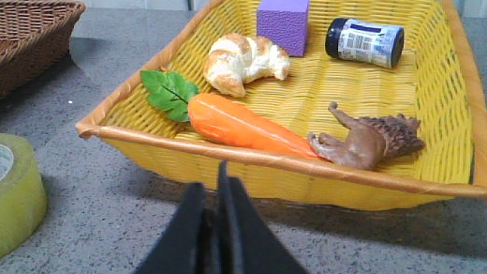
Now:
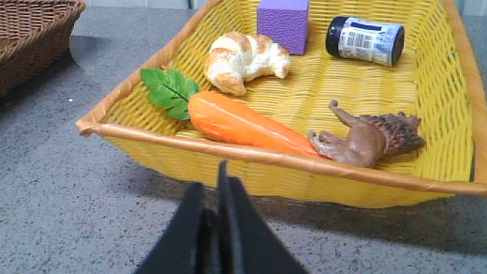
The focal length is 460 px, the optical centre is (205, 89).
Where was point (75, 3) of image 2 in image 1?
[75, 5]
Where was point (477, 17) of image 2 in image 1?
[476, 18]
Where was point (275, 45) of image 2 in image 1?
[275, 47]
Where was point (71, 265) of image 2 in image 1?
[70, 267]
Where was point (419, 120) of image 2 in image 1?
[418, 122]
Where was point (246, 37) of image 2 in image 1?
[246, 38]
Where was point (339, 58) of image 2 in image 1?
[338, 60]
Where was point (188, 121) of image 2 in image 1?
[188, 123]
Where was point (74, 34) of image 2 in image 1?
[74, 35]
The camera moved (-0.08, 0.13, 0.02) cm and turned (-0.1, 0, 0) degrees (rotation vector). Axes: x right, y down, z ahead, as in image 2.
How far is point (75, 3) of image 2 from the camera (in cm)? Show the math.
Same point in image 1: (75, 5)
Lens distortion: small
With the camera's turn undone = (75, 5) rotated by (0.1, 0, 0) degrees = (75, 4)
Parallax in y = 4 - 3 = 1 px, too small to triangulate
Estimated depth ≈ 65.0 cm
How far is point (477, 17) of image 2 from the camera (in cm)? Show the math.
Same point in image 1: (476, 18)
Lens distortion: small
With the camera's turn undone = (476, 18) rotated by (0.1, 0, 0) degrees = (476, 17)
Parallax in x = 476 - 477 = -1 px, too small to triangulate
Estimated depth ≈ 68.9 cm
